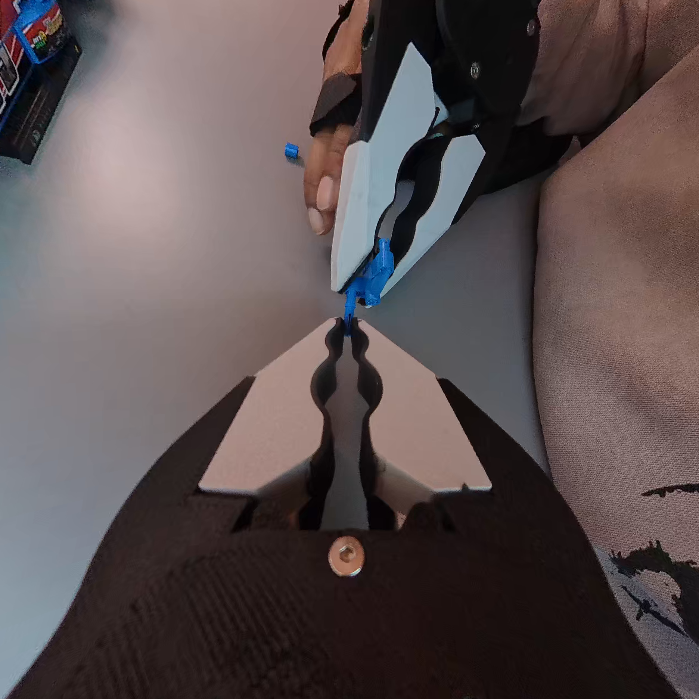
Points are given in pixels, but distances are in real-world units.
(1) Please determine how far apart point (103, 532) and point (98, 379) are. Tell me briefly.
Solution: The estimated distance from point (98, 379) to point (103, 532) is 6.3 cm.
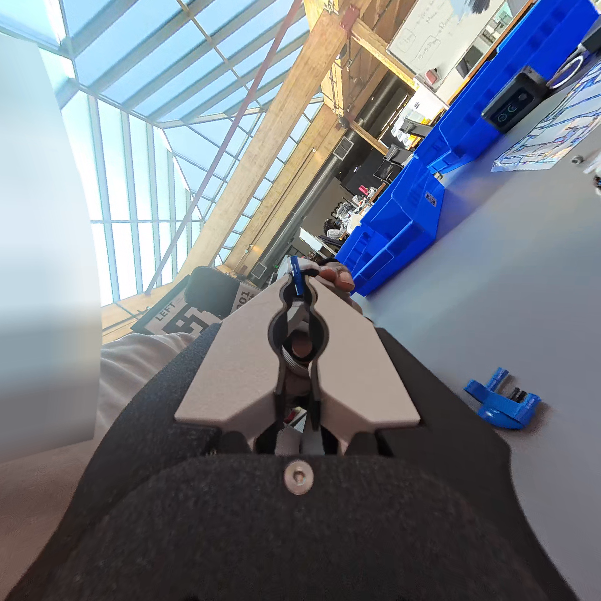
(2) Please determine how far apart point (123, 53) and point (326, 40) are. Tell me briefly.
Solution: The estimated distance from point (326, 40) to point (123, 53) is 326.4 cm.
